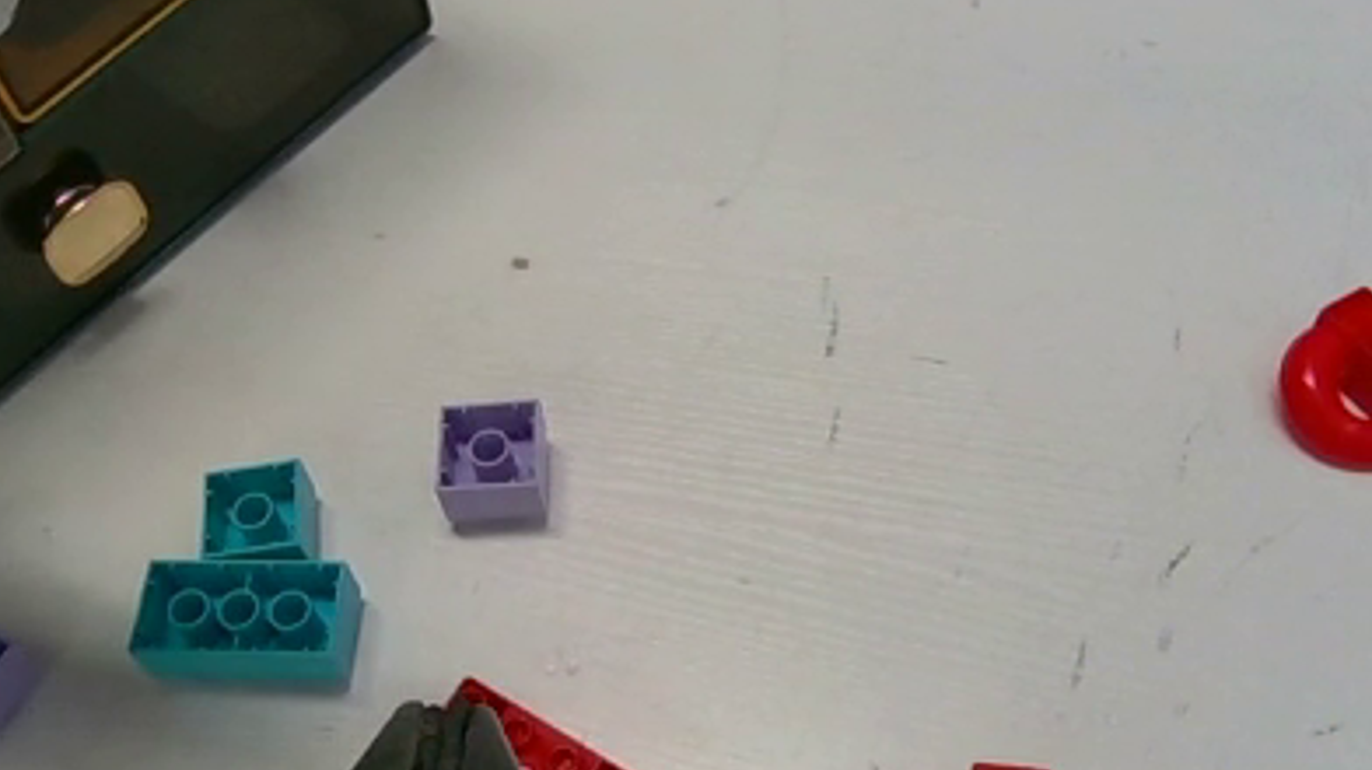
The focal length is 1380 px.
[request] Estimate, in the real 3D scene, the distance from the teal plastic brick at (218,621) to the lavender plastic brick at (491,481).
1. 6.0 cm 2. 9.4 cm
[reply] 2
[request] How long is the teal plastic brick at (218,621) please?
1. 11.6 cm 2. 4.1 cm 3. 6.9 cm
[reply] 3
[request] the lavender plastic brick at (491,481), width
1. 3.5 cm 2. 15.4 cm 3. 7.4 cm 4. 32.3 cm
[reply] 1
